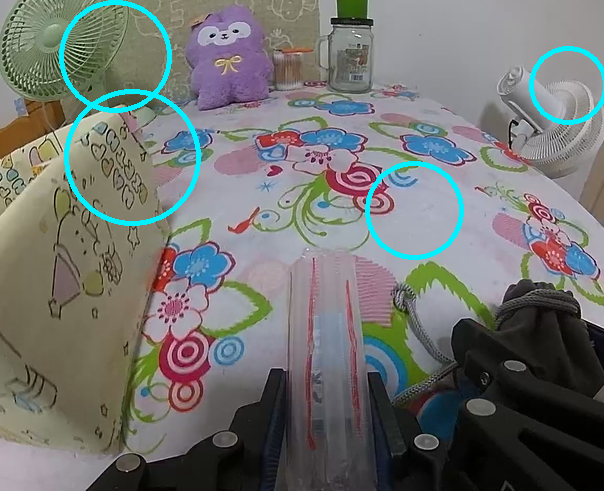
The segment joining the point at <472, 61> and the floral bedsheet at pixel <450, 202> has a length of 66.4 cm.
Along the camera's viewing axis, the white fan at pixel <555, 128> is 53.8 cm out.
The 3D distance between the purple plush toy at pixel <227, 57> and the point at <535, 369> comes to 55.1 cm.
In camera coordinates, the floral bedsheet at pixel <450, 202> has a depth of 22.9 cm.
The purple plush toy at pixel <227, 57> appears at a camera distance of 45.7 cm.
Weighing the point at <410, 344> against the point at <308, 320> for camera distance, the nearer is the point at <308, 320>.
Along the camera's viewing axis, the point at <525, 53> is 60.9 cm out.
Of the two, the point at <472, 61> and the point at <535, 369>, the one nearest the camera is the point at <535, 369>.
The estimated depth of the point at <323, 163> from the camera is 28.3 cm.
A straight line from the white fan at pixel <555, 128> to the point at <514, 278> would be 65.4 cm long.
